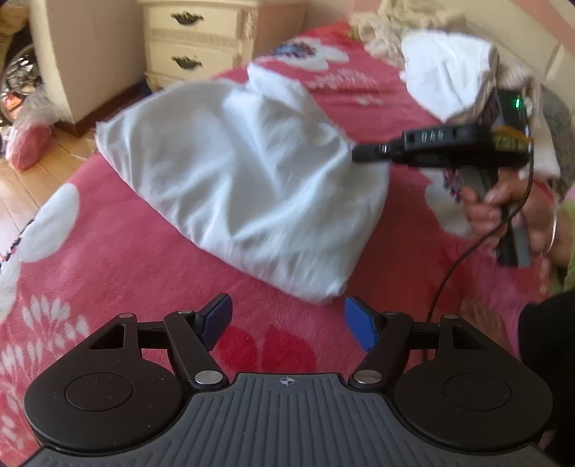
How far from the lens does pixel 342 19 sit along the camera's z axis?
0.79 meters

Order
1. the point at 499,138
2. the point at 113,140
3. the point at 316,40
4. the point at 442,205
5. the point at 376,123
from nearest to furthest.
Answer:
the point at 499,138 → the point at 113,140 → the point at 442,205 → the point at 376,123 → the point at 316,40

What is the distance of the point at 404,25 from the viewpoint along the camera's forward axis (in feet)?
1.76

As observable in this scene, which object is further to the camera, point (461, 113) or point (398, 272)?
point (461, 113)

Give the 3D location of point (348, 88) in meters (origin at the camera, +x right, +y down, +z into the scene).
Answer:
(0.106, -0.272, 0.431)

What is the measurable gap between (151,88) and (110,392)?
129.7cm

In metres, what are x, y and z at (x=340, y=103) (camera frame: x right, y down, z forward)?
(0.080, -0.214, 0.388)

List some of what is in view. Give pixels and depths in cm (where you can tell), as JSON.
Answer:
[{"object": "red flowered blanket", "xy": [108, 252], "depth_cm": 19.5}, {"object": "white garment", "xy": [244, 187], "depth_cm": 22.8}, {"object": "black cable", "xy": [445, 278]}]

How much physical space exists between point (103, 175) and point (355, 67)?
54.3 cm

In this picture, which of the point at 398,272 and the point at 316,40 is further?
the point at 316,40

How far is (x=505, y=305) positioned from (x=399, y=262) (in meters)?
0.17

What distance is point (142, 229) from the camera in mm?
213

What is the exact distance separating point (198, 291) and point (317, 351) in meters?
0.10

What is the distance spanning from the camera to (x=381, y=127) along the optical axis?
1.257ft

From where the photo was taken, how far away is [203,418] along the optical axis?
44 mm

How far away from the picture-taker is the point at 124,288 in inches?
7.23

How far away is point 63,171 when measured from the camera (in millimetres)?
776

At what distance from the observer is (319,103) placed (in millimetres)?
371
